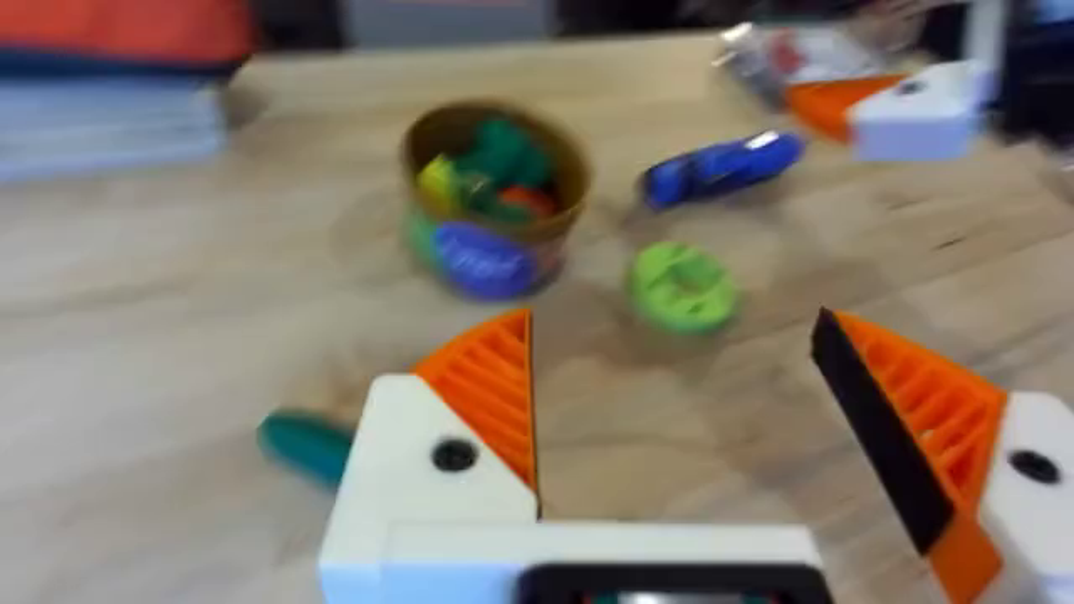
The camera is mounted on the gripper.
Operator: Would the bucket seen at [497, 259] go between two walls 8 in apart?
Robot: Yes
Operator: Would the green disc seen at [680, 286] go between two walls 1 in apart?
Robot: No
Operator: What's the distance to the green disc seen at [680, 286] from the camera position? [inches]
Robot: Approximately 20.8 in
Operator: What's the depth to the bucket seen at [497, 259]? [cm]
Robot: Approximately 42.3 cm
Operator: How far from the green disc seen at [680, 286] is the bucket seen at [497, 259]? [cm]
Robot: Approximately 18.5 cm
